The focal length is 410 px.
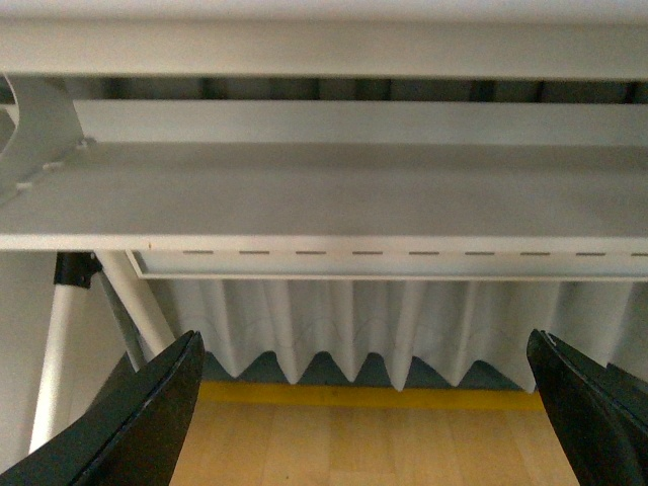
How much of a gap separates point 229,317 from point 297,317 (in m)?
0.132

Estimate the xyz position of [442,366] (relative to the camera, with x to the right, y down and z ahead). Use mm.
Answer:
(240, 236, 811)

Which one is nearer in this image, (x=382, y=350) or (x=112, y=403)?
(x=112, y=403)

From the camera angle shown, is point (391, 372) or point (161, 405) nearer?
point (161, 405)

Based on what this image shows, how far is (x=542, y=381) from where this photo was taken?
0.093 meters

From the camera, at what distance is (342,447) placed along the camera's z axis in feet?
2.590

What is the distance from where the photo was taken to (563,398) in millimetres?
85

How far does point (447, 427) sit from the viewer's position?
0.817 m

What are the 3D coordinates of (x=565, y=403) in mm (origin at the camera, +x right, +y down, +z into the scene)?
(51, 33, 84)

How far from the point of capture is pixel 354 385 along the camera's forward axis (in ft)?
2.764

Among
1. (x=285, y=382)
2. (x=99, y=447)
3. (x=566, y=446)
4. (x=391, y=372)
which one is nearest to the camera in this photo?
(x=99, y=447)

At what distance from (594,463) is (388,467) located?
30.39 inches

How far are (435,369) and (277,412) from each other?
0.344 m

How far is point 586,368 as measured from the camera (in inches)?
3.18

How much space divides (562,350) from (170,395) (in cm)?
8.4

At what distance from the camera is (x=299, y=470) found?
0.753 m

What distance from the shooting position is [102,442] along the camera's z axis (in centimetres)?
6.4

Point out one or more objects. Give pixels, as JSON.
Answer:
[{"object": "table leg", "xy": [132, 303]}]
